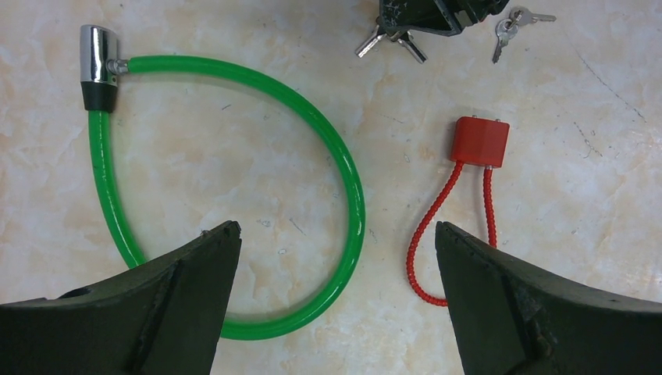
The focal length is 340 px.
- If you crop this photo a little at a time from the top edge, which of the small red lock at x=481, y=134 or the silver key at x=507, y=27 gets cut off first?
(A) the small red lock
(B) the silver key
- B
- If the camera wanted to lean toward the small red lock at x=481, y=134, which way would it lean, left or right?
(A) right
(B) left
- A
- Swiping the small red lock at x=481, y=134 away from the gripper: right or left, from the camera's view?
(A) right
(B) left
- A
